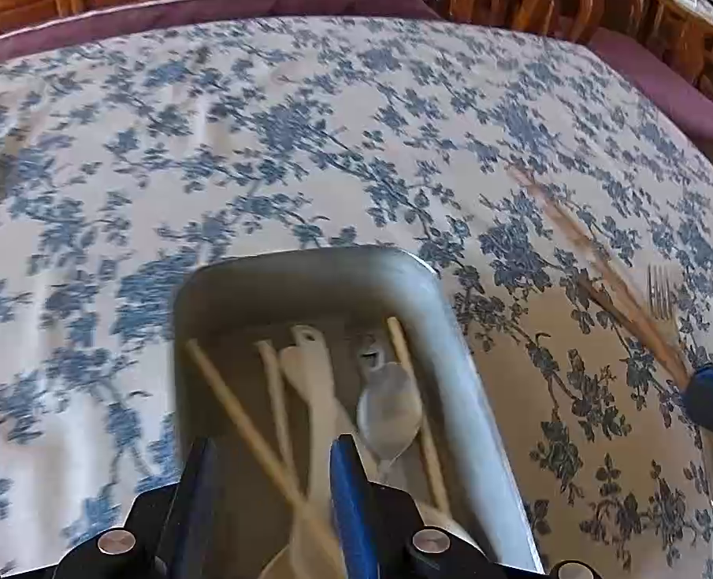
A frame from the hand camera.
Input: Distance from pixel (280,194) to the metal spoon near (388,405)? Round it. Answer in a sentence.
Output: The distance is about 18 centimetres.
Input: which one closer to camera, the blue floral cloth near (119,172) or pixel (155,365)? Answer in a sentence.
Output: Pixel (155,365) is closest.
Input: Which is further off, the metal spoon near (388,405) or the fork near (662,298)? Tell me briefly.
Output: Probably the fork.
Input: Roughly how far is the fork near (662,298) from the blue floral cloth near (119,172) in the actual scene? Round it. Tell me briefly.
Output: Best guess: 43 centimetres.
